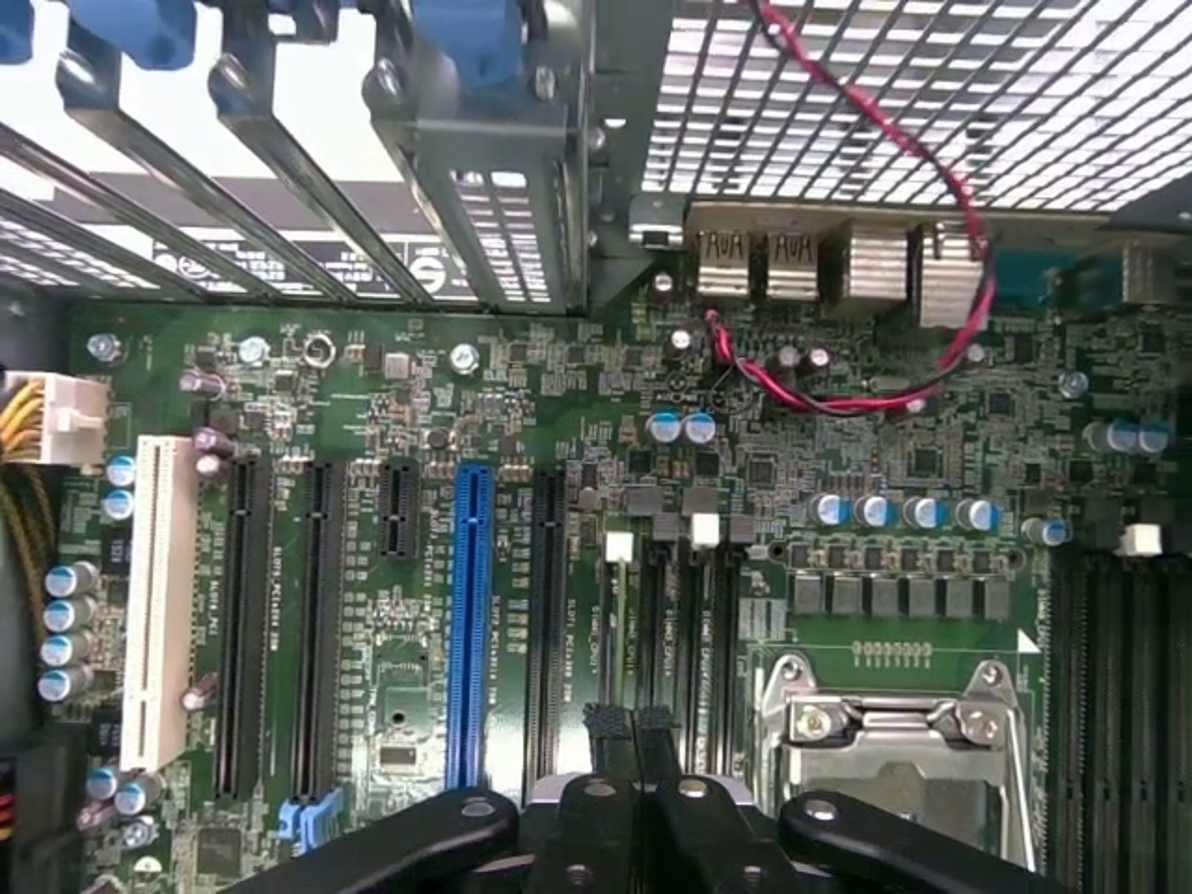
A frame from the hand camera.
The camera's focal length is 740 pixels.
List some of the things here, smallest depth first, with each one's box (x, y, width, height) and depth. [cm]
- white PCI slot: [119, 436, 78, 335], 18.8 cm
- white power connector: [7, 371, 103, 96], 18.9 cm
- blue and silver capacitor: [37, 665, 58, 39], 19.1 cm
- blue and silver capacitor: [114, 773, 50, 43], 19.2 cm
- blue and silver capacitor: [43, 561, 56, 37], 19.3 cm
- blue and silver capacitor: [43, 596, 54, 37], 19.4 cm
- blue and silver capacitor: [101, 488, 33, 35], 19.4 cm
- blue and silver capacitor: [104, 454, 32, 34], 19.4 cm
- black RAM slot: [214, 460, 58, 339], 19.5 cm
- black PCIe slot: [291, 462, 54, 339], 19.5 cm
- black RAM slot: [378, 458, 43, 101], 19.6 cm
- blue PCIe slot: [445, 462, 49, 326], 19.6 cm
- blue and silver capacitor: [682, 412, 35, 35], 19.6 cm
- blue and silver capacitor: [646, 412, 38, 33], 19.6 cm
- green motherboard: [60, 296, 1132, 598], 19.7 cm
- blue and silver capacitor: [853, 495, 39, 32], 19.7 cm
- black PCIe slot: [523, 467, 43, 332], 19.7 cm
- blue and silver capacitor: [1021, 518, 52, 30], 19.7 cm
- blue and silver capacitor: [808, 494, 41, 33], 19.8 cm
- black PCIe slot: [706, 546, 35, 231], 20.1 cm

